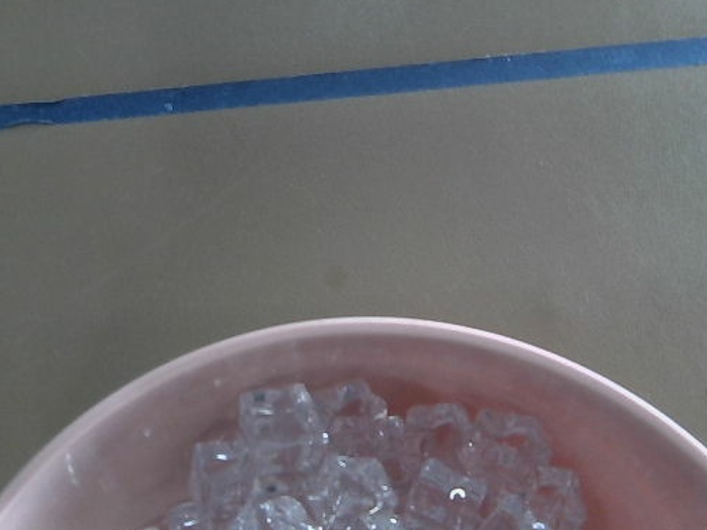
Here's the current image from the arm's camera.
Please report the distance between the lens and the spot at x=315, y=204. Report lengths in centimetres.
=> 24.6 cm
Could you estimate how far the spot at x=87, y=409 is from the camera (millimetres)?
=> 242 mm
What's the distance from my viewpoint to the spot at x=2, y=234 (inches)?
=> 9.8 in
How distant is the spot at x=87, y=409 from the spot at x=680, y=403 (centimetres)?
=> 21.4 cm
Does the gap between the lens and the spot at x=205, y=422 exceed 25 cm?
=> no
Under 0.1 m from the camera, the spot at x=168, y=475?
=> no
